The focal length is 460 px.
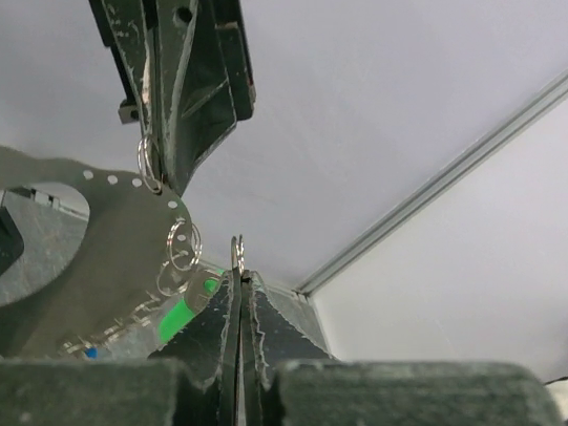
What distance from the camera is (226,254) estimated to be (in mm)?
1001

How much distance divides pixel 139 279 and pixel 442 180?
0.895 m

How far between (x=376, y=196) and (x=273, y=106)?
0.335 m

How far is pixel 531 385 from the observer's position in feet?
0.111

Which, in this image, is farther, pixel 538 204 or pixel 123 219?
pixel 538 204

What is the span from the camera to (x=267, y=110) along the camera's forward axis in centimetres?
77.8

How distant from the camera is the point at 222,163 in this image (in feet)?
2.719

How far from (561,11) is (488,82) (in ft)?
0.474

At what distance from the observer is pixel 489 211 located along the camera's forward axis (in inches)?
35.79

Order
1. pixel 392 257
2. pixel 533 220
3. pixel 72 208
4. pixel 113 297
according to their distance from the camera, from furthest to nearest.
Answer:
pixel 392 257 → pixel 533 220 → pixel 72 208 → pixel 113 297

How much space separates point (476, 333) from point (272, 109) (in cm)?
53.7

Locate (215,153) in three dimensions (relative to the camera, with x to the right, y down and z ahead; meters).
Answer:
(-0.124, -0.106, 0.811)

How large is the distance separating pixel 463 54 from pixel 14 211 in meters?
0.767

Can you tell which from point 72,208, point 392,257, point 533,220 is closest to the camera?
point 72,208

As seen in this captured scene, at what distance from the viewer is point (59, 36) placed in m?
0.610

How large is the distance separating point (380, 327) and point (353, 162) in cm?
35.4

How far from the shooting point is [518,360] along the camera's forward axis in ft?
2.526

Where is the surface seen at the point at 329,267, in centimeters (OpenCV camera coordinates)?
(10.6, 13.1, 110.7)

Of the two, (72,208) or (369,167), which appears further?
(369,167)

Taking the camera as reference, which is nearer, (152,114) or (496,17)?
(152,114)

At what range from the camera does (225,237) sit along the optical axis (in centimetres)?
96.2

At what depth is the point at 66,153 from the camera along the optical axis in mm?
734

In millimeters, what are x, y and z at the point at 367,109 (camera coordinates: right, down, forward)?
(147, -184, 831)
